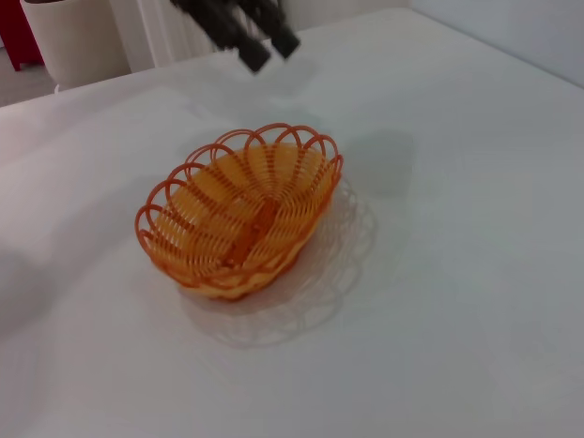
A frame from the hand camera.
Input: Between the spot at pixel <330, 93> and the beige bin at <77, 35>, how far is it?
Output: About 142.2 cm
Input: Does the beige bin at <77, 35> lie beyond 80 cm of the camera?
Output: Yes
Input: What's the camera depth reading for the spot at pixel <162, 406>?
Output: About 30.5 cm
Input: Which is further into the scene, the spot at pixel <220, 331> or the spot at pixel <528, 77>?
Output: The spot at pixel <528, 77>
